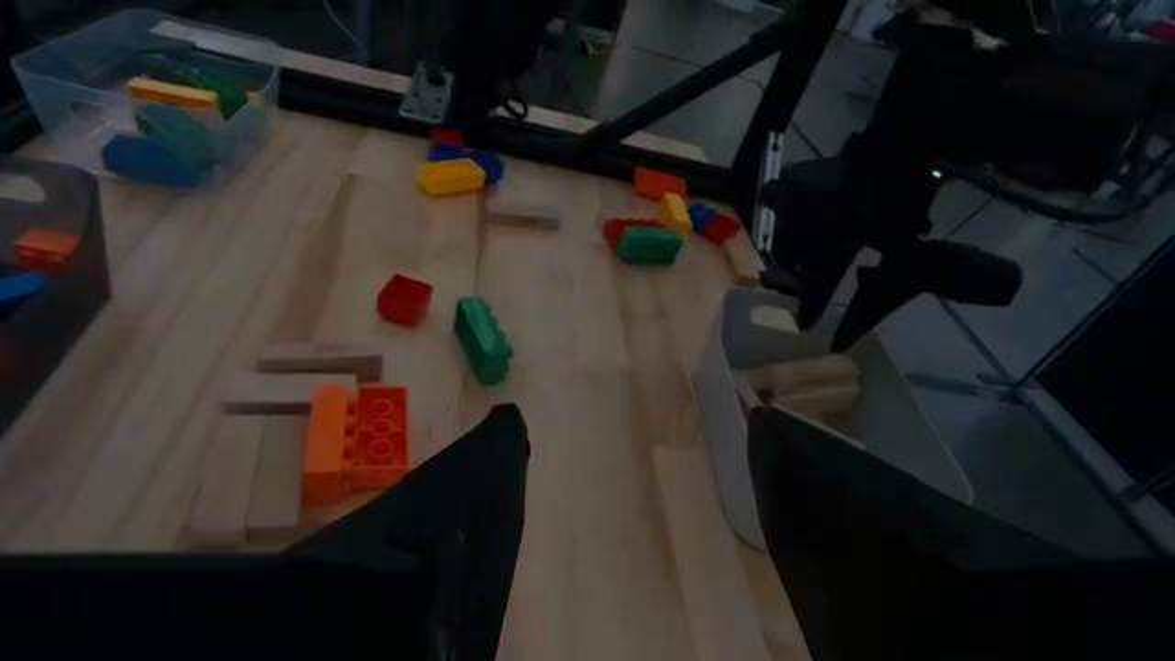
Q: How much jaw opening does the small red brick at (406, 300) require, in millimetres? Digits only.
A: 39
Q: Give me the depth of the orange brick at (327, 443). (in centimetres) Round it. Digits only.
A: 33
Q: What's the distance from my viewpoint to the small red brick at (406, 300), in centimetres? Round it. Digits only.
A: 45
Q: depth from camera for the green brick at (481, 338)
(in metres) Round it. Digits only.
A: 0.43
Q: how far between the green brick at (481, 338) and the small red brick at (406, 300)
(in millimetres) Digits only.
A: 72
